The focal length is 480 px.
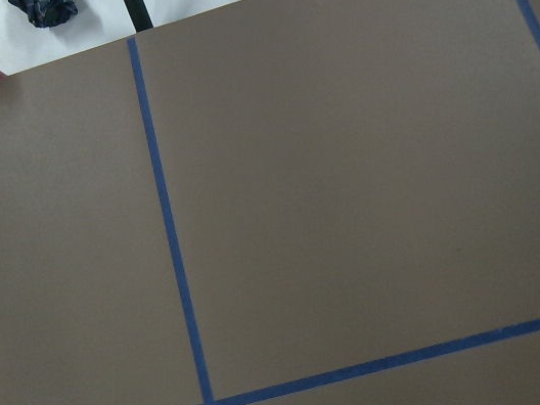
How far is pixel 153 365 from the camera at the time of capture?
451 mm

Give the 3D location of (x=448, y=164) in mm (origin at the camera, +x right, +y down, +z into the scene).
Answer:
(168, -36, 446)

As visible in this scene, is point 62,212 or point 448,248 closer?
point 448,248

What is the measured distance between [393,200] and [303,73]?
0.525 feet

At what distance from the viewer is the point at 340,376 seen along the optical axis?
1.390ft

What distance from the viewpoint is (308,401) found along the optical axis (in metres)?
0.424

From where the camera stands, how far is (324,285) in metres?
0.441

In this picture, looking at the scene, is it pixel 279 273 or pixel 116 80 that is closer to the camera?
pixel 279 273

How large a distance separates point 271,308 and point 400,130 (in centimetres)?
21.1

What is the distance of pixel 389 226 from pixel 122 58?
33.7cm

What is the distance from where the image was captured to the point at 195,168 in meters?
0.485

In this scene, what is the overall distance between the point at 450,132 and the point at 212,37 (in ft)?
0.873

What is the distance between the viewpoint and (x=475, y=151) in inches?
17.51

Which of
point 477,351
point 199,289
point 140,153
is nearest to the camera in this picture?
point 477,351

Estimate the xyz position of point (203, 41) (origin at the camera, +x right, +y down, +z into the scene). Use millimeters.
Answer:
(-72, -174, 513)

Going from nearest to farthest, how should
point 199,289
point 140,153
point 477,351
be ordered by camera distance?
point 477,351 → point 199,289 → point 140,153

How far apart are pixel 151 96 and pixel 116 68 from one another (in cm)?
5.6

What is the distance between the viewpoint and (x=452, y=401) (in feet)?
1.330

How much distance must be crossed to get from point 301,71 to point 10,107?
0.325 m

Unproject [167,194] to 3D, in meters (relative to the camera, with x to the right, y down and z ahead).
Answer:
(-0.104, -0.008, 0.484)

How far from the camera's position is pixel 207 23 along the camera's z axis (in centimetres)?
51.7

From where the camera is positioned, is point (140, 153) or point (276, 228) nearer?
point (276, 228)

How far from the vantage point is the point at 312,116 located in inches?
18.77
